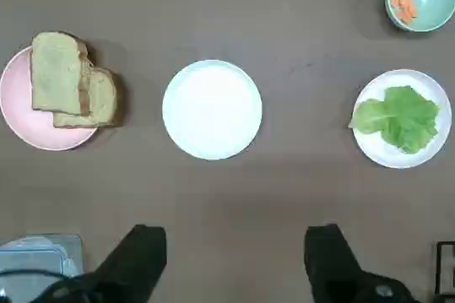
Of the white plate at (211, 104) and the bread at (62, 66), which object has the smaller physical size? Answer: the bread
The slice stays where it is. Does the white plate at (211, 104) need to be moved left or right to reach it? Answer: left
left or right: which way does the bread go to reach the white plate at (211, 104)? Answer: right
